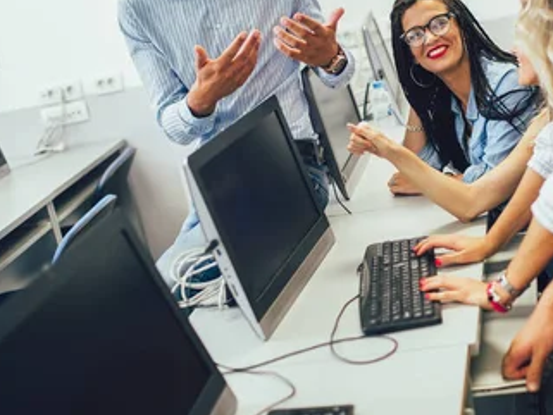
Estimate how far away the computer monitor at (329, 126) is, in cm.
212.3
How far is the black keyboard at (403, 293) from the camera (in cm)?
163.8
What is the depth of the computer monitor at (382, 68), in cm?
258.4
